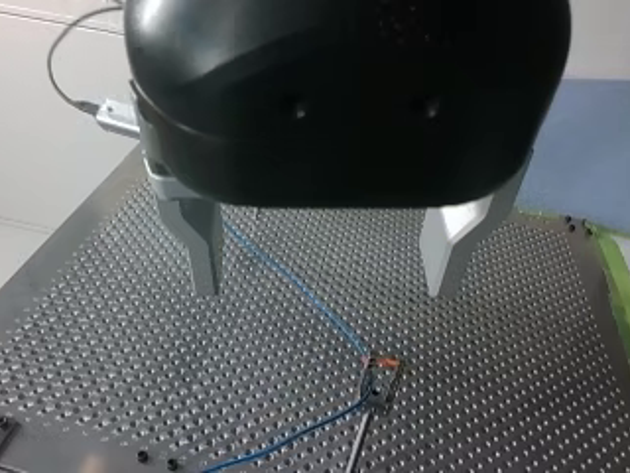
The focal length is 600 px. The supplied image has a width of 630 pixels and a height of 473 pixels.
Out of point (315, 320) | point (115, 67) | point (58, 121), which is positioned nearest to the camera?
point (315, 320)

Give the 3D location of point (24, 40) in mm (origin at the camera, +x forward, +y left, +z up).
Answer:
(1550, 761, 514)

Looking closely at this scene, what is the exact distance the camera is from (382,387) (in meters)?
0.499

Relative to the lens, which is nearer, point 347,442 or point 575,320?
point 347,442

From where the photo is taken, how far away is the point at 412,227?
99.1cm

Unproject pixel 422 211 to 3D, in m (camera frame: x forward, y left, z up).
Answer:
(1.038, -0.183, 0.042)

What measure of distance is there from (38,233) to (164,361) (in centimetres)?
146.8

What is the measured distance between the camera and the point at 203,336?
2.328 ft

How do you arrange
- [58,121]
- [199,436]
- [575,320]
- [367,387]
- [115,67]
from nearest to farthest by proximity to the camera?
[367,387] < [199,436] < [575,320] < [115,67] < [58,121]

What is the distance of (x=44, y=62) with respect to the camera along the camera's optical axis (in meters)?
1.575

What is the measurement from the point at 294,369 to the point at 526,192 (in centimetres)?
64.5

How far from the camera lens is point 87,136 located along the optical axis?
1.681 meters

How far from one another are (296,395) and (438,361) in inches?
7.49

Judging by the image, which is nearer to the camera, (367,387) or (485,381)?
(367,387)

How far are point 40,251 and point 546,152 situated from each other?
0.855 meters

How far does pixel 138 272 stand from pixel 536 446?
0.522m

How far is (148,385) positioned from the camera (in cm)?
63.4

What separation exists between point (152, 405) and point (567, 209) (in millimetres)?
849

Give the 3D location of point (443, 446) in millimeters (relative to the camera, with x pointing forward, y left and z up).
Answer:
(632, -135, -220)

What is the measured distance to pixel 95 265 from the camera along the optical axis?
0.785m

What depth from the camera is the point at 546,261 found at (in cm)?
96.9

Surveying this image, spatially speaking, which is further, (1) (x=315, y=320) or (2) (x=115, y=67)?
(2) (x=115, y=67)

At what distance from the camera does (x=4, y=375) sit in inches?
24.14
